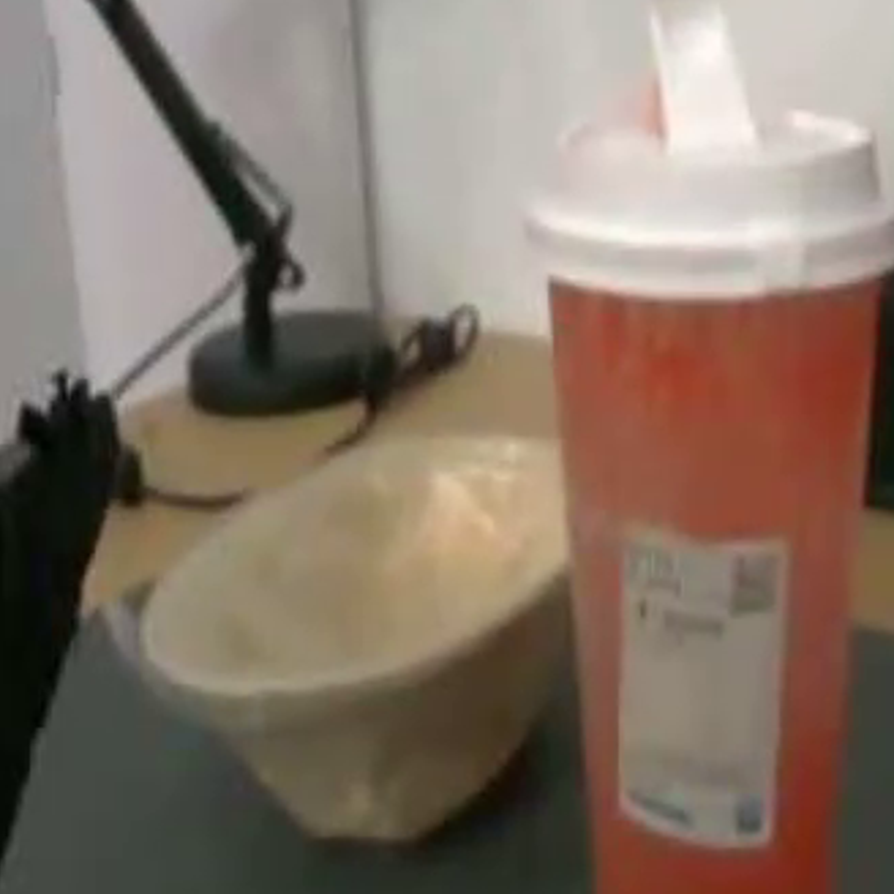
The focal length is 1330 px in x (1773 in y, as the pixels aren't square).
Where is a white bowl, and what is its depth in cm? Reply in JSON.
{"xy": [412, 652], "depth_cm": 40.4}
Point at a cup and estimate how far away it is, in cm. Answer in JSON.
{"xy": [720, 243], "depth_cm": 27.5}
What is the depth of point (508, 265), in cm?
104.8
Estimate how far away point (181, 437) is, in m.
0.865
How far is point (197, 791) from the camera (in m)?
0.495
